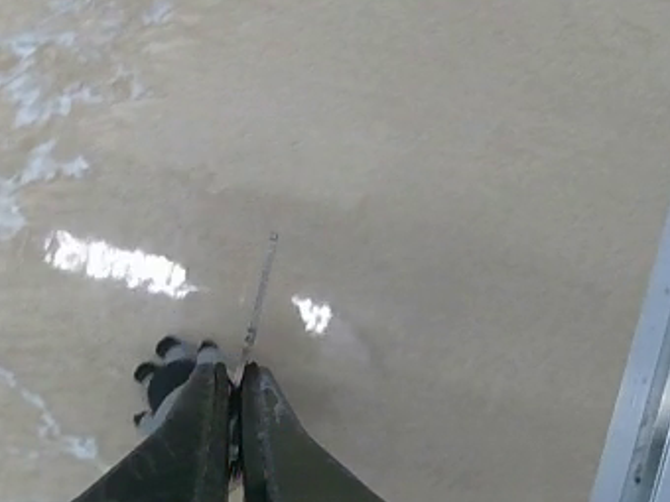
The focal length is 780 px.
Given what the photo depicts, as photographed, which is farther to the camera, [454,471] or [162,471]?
[454,471]

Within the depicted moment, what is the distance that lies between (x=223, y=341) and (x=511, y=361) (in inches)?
3.20

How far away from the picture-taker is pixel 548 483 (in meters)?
0.226

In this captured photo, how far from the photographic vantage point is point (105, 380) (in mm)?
209

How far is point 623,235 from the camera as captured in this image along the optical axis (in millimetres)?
230

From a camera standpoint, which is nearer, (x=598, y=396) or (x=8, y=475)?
(x=8, y=475)

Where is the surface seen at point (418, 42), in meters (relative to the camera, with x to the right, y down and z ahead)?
(0.023, -0.058, 0.223)

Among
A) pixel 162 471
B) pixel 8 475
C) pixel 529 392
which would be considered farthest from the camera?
pixel 529 392

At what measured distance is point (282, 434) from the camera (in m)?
0.104

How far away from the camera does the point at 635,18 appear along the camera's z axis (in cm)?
23.2

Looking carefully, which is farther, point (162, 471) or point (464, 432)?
point (464, 432)

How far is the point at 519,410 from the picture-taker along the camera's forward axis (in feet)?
0.737

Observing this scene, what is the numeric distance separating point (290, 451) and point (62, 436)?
0.133 m

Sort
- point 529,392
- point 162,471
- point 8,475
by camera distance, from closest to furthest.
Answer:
1. point 162,471
2. point 8,475
3. point 529,392

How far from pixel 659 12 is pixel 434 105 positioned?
2.74 inches

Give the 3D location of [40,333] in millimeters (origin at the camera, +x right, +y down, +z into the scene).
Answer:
(-82, 23, 207)

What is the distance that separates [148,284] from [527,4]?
0.132 metres

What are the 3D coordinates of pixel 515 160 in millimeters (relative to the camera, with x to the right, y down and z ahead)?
(50, -25, 226)

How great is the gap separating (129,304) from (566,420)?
12.8 centimetres

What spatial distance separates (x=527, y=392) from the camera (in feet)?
0.739

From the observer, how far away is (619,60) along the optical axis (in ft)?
0.757

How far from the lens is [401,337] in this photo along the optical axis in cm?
22.0

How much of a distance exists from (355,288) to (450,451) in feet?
0.176
